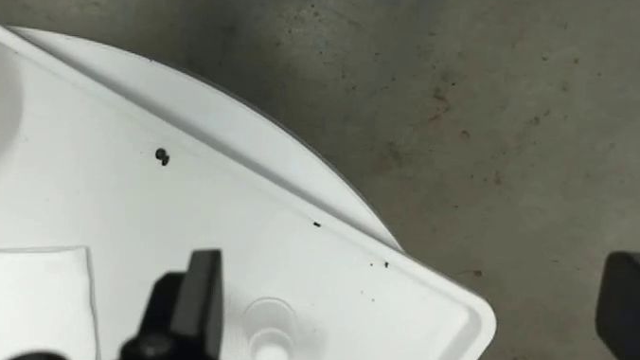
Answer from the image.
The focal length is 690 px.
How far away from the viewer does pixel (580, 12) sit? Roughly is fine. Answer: Maybe 127 cm.
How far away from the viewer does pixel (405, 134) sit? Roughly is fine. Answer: Maybe 132 cm.
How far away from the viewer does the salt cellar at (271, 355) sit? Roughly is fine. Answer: Maybe 54 cm.
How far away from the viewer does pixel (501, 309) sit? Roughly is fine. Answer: Maybe 141 cm.
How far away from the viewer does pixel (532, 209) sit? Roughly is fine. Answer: Maybe 136 cm.
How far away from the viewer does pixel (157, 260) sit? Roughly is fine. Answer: Maybe 59 cm.
